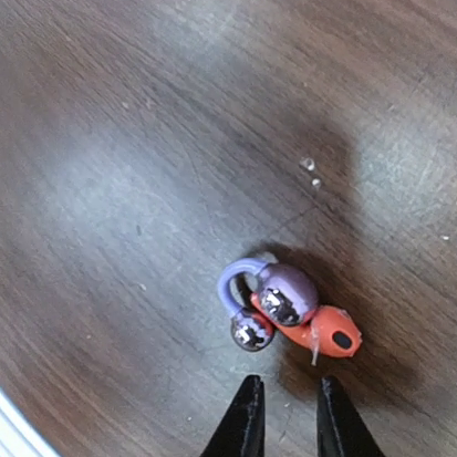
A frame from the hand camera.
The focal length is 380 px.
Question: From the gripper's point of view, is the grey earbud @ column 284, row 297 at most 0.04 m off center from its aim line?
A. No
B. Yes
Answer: B.

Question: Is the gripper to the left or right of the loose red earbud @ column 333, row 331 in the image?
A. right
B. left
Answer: B.

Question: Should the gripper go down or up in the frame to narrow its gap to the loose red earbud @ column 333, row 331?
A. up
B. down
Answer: A.

